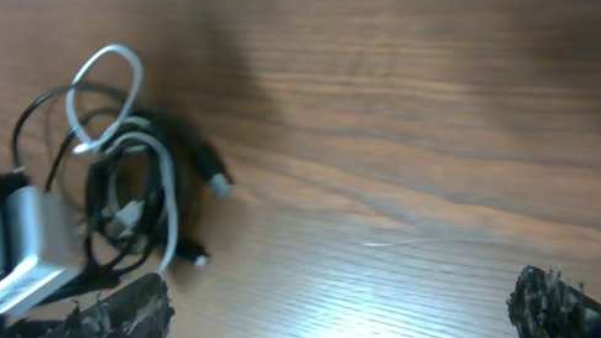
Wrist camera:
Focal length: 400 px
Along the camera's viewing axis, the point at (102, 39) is 0.358 m out.
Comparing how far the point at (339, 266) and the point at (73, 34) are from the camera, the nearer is the point at (339, 266).
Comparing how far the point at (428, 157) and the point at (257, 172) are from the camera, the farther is the point at (257, 172).
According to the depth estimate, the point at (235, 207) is 0.288 m from the camera.
